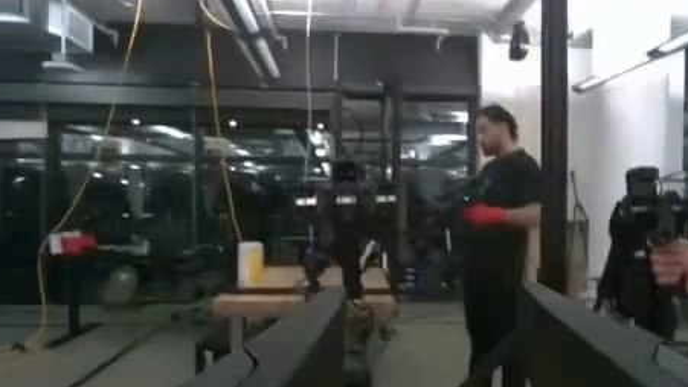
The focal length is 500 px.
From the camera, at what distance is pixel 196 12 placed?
4.866 meters

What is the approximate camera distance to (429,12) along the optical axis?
188.09 inches

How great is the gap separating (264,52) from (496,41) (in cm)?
257.6

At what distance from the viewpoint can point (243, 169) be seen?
16.692 feet

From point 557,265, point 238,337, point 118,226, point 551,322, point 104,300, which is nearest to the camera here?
point 551,322

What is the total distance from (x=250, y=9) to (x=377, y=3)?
1928 mm

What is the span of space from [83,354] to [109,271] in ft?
4.479

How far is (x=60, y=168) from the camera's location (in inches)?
196.57

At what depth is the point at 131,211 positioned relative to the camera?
497.5 cm

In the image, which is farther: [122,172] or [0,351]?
[122,172]

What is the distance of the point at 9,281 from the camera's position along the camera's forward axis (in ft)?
16.316

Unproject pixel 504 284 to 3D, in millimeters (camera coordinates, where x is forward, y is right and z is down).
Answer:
(2066, 695, 393)

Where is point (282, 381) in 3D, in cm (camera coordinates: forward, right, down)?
(6.4, -0.8, 2.5)

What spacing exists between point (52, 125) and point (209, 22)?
1.792 metres

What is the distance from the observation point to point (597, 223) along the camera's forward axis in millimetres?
4688

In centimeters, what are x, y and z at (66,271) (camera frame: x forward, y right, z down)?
(477.9, -254.7, 73.4)

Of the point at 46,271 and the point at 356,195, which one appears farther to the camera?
the point at 46,271

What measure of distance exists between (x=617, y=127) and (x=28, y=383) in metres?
5.225

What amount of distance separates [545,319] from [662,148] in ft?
17.256

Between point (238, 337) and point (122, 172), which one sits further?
point (122, 172)

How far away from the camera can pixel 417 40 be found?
5.336 m

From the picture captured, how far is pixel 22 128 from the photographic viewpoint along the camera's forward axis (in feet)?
16.376

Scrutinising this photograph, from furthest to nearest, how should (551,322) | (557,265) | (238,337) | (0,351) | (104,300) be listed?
(104,300)
(0,351)
(238,337)
(557,265)
(551,322)
